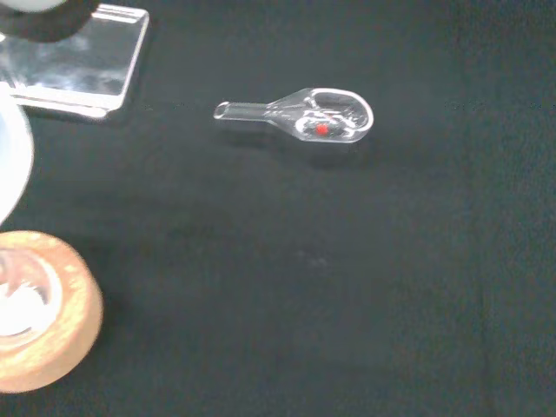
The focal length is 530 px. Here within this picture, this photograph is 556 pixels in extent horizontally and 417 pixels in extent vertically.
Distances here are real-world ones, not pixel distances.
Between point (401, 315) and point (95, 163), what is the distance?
214 mm

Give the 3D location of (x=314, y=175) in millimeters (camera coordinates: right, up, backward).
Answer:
(23, 23, -357)

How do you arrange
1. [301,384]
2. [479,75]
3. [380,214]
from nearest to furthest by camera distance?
[301,384] → [380,214] → [479,75]

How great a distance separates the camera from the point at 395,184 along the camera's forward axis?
0.36 m

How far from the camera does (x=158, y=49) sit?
398 mm

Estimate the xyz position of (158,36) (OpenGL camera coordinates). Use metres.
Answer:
(-0.092, 0.131, -0.404)

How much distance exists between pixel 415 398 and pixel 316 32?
11.08 inches

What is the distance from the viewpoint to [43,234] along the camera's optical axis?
288 millimetres

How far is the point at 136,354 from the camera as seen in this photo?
29.0 cm

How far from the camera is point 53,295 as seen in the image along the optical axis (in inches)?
10.53

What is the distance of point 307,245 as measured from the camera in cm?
33.2

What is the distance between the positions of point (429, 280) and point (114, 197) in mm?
203

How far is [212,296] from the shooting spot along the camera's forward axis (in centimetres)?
30.9

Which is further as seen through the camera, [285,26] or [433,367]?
[285,26]

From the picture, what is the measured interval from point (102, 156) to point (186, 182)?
2.26 inches

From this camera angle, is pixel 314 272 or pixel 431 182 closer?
pixel 314 272

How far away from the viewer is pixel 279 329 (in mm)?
304

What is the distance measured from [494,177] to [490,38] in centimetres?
13.9

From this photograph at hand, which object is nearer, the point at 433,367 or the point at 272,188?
the point at 433,367

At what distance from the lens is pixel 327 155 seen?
36.7 centimetres

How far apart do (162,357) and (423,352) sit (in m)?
0.15

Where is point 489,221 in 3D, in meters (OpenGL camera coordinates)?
(0.138, -0.008, -0.354)

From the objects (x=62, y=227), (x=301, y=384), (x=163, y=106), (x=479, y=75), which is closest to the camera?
(x=301, y=384)
